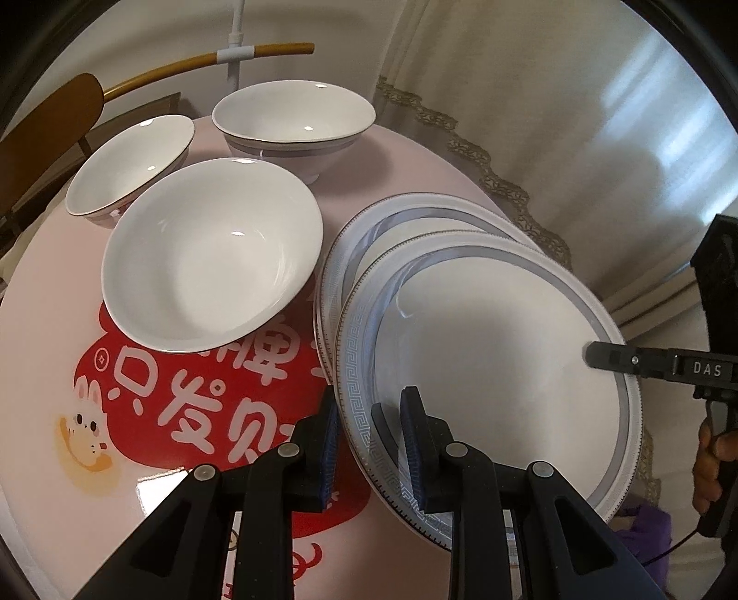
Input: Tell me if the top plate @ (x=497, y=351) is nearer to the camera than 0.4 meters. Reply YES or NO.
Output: YES
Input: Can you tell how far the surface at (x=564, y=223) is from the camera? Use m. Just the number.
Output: 0.711
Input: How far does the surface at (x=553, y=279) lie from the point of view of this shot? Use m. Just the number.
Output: 0.181
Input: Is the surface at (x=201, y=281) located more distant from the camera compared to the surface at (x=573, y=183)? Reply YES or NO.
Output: NO
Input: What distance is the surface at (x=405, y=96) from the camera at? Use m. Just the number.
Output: 1.046
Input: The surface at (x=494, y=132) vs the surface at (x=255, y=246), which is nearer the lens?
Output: surface at (x=255, y=246)
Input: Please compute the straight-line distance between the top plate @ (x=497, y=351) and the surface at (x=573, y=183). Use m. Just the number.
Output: 0.809
